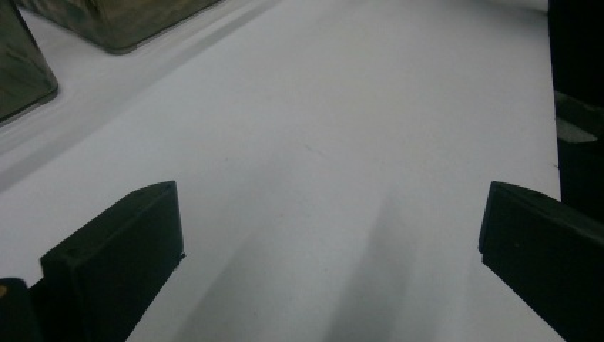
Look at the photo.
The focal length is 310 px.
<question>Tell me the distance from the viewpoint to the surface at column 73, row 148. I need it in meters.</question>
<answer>0.142 m</answer>
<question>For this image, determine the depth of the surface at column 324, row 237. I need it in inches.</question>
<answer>5.3 in</answer>
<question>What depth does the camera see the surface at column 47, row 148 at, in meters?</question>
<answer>0.139 m</answer>
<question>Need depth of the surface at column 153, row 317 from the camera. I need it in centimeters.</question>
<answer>10.6 cm</answer>
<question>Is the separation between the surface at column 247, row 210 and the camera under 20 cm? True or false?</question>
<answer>True</answer>
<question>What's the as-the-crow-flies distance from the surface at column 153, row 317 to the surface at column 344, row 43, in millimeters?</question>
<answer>211 mm</answer>
